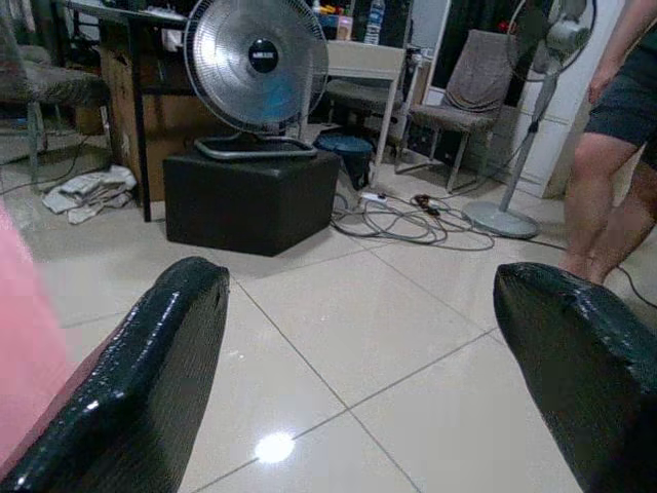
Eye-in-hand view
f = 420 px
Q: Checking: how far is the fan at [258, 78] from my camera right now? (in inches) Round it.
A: The fan at [258, 78] has a depth from the camera of 49 in.
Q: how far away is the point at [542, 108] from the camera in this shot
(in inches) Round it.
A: In this image, the depth of the point at [542, 108] is roughly 66 in.
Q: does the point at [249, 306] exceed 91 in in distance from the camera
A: nope
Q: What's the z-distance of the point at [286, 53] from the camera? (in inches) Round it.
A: From the look of it, the point at [286, 53] is 50 in from the camera.
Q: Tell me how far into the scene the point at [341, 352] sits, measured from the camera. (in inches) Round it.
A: The camera's distance to the point at [341, 352] comes out to 40 in.
